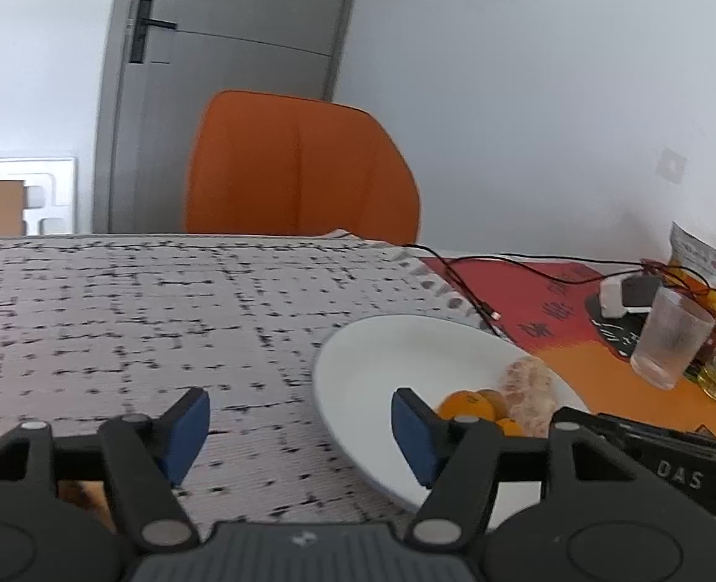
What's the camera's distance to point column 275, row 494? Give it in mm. Roughly 230 mm from the viewpoint.
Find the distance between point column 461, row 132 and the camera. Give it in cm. Maybe 118.4 cm.
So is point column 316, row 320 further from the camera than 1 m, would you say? No.
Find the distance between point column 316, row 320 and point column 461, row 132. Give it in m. The distance is about 0.961 m.
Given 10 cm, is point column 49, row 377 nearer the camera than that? No.
